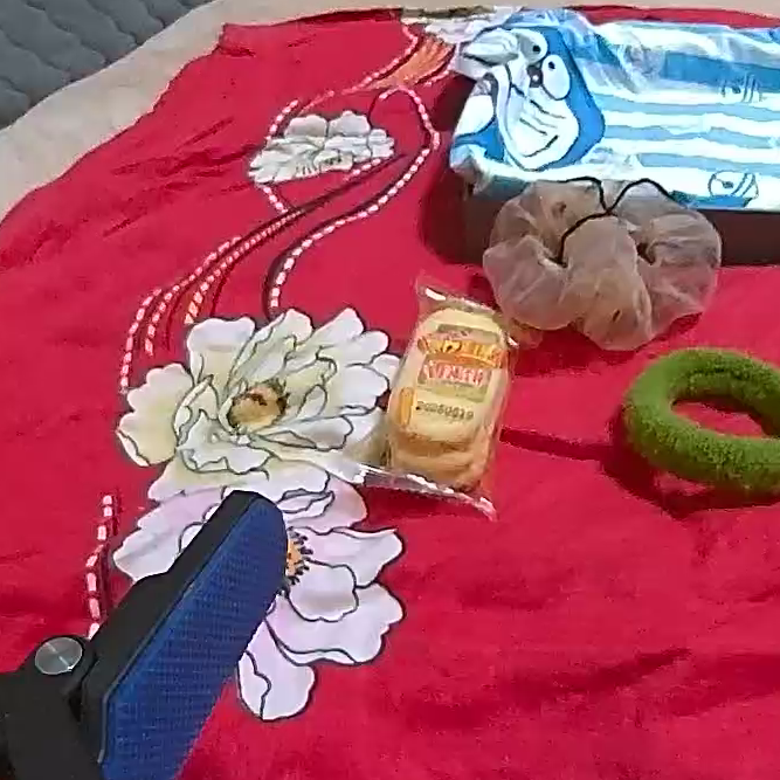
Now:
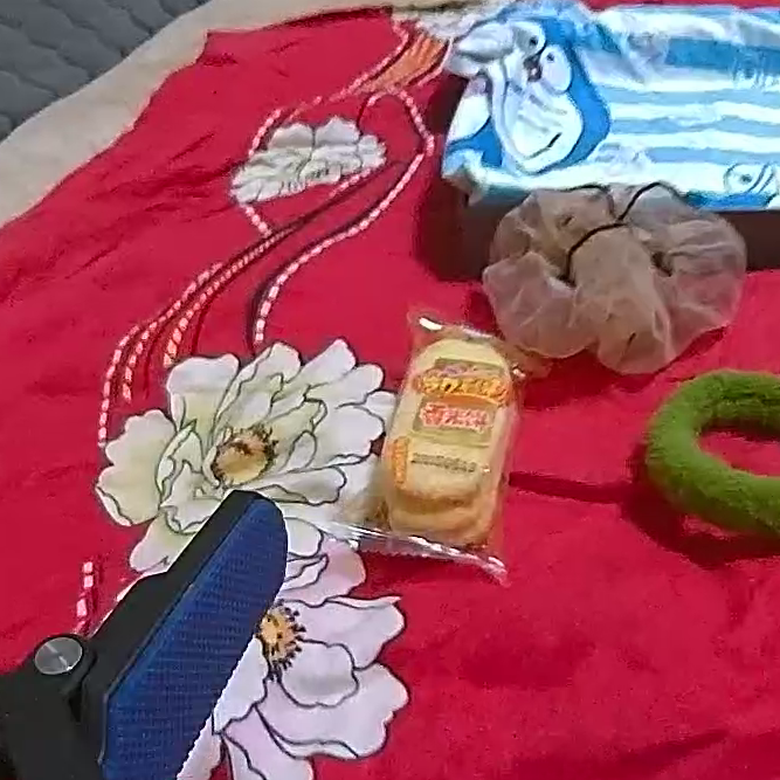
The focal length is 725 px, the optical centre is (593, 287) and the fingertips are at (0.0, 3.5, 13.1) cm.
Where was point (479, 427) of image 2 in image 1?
[477, 383]
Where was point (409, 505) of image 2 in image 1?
[411, 447]
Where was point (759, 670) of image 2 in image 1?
[721, 603]
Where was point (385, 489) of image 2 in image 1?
[389, 434]
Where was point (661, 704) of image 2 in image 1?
[632, 628]
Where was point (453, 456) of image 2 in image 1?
[452, 406]
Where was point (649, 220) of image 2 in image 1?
[636, 213]
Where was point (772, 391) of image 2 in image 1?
[741, 367]
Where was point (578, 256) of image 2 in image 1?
[570, 241]
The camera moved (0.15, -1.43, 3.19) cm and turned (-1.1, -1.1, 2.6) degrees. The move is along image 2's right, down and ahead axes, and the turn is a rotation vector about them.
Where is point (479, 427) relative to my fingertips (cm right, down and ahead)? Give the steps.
Match in image 1: (477, 383)
Lens distortion: small
With the camera's turn undone = (477, 383) rotated by (1.1, 1.1, -2.6) degrees = (496, 373)
Disparity in y = 373 − 427 = -54 px
Pixels from centre = 373 − 287 = 86 px
Depth = (focal length × move down − pixels from centre × move ahead) / disparity = (725 × (-1.43) − 86 × 3.19) / (-54) = (-1036.75 − 274.34) / (-54) = -1311.09 / (-54) = 24.3 cm
Right of the camera = (x − centre x) × depth / focal length = (479 − 593) × 24.3 / 725 = -3.8 cm
Down from the camera = (y − centre y) × depth / focal length = (427 − 287) × 24.3 / 725 = 4.7 cm
From the fingertips = (right, down, depth) − fingertips = (-3.8, 4.7, 24.3) − (0.0, 3.5, 13.1) = (-3.8, 1.2, 11.2) cm
If I closed now, would that point be between the fingertips? no
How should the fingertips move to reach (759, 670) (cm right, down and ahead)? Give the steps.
Match in image 1: (721, 603)
Lens distortion: too large to triangulate
Depth by eye ≈ 18.1 cm
Right of the camera ≈ 4.7 cm
Down from the camera ≈ 10.9 cm
From the fingertips = (right, down, depth) − fingertips = (4.7, 10.9, 18.1) − (0.0, 3.5, 13.1) = (4.7, 7.4, 5.0) cm
If I closed now, would that point be between the fingertips? no
